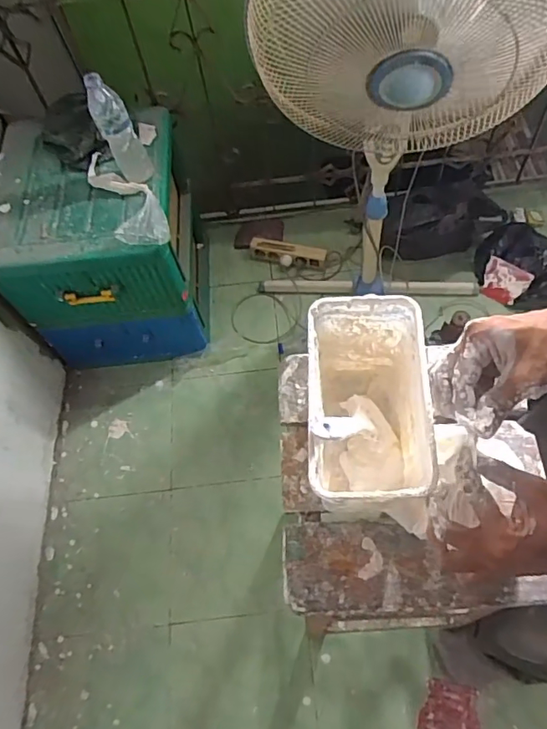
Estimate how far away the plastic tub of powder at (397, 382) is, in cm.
53.9
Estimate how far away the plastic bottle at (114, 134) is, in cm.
102.6
